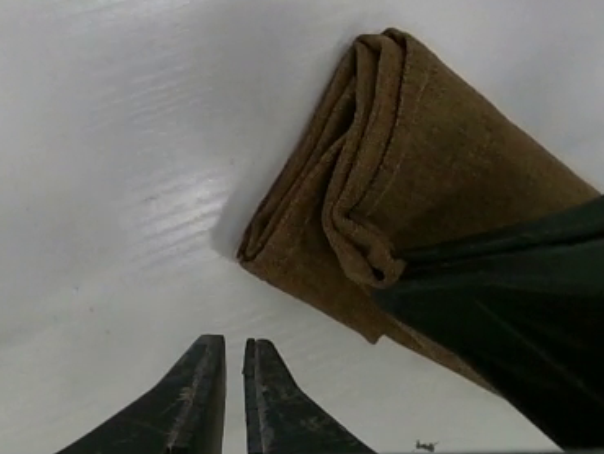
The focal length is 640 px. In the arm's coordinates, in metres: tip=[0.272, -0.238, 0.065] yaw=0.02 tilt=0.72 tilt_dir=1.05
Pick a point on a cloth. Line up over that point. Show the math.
Cloth: at (405, 162)
Where the gripper would land: (164, 284)
Offset right in the image ~ 0.071 m
Offset up in the image ~ 0.037 m
Image right, in the arm's axes = (cos(yaw), sin(yaw)) = (cos(0.02), sin(0.02)) = (1.000, 0.020)
Image up, in the arm's axes = (-sin(yaw), cos(yaw)) = (-0.020, 1.000)
Move = offset right * image right + offset up * image up = 0.071 * (1.000, 0.020) + 0.037 * (-0.020, 1.000) = (0.070, 0.038) m
New position = tip + move = (0.272, -0.238) + (0.070, 0.038) = (0.342, -0.200) m
Distance to move = sqrt(0.070**2 + 0.038**2) = 0.080 m
Lined up before the move (within 0.02 m)? 0.080 >= 0.02, so no
